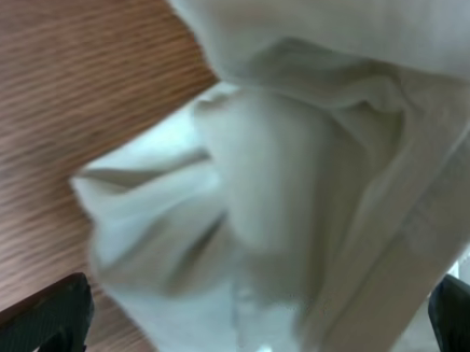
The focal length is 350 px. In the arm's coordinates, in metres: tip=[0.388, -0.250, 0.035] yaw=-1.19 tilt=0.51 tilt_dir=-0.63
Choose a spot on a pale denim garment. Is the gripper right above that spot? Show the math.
Pale denim garment: at (292, 208)
Spot straight below the gripper: (221, 246)
Offset right in the picture ≈ 0.026 m
Offset up in the picture ≈ 0.013 m
Picture right, in the arm's axes = (cos(yaw), sin(yaw)) = (cos(-1.19), sin(-1.19)) = (0.372, -0.928)
Picture up, in the arm's axes = (-sin(yaw), cos(yaw)) = (0.928, 0.372)
Move = offset right × picture right + offset up × picture up = 0.026 × (0.372, -0.928) + 0.013 × (0.928, 0.372) = (0.022, -0.019) m
New position = tip + move = (0.388, -0.250) + (0.022, -0.019) = (0.410, -0.269) m
Distance to move = √(0.022² + (-0.019)²) = 0.029 m
Lined up (within 0.02 m)? 0.029 ≥ 0.02, so no
